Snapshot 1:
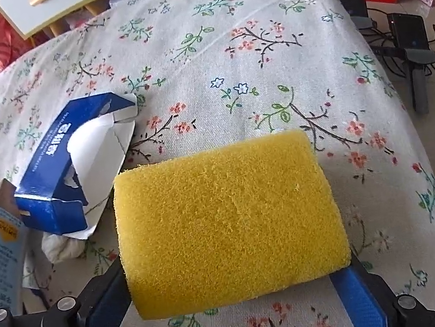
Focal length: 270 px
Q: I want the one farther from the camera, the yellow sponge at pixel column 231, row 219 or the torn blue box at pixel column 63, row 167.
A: the torn blue box
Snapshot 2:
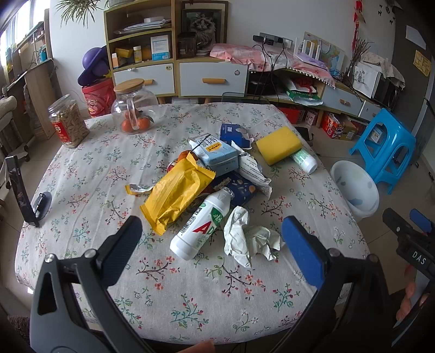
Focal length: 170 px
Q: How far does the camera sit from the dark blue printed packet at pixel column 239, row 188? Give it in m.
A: approx. 0.27 m
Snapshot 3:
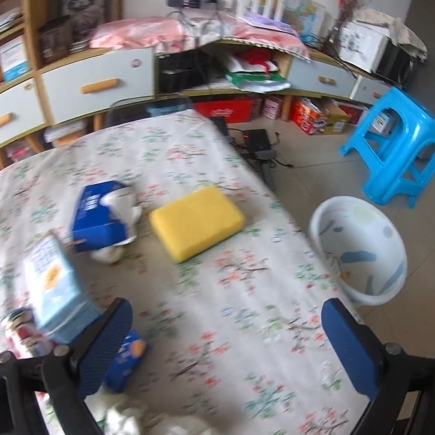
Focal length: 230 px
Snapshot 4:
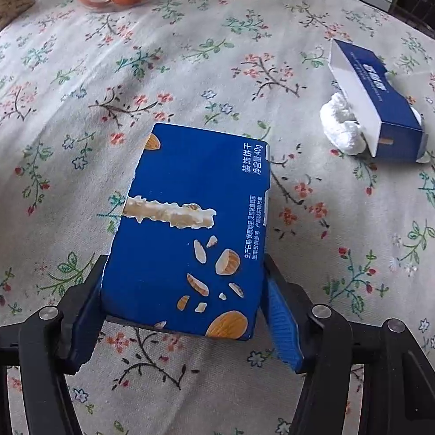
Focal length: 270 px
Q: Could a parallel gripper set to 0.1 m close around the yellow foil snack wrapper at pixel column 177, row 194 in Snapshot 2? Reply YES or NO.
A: YES
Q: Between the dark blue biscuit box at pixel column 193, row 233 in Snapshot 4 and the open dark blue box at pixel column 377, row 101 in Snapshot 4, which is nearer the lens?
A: the dark blue biscuit box
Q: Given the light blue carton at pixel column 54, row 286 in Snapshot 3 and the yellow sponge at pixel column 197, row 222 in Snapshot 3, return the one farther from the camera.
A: the yellow sponge
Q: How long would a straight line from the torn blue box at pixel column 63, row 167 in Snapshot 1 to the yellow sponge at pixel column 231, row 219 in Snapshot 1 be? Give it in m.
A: approx. 0.11 m
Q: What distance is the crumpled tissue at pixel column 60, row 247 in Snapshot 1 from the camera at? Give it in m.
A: approx. 0.13 m
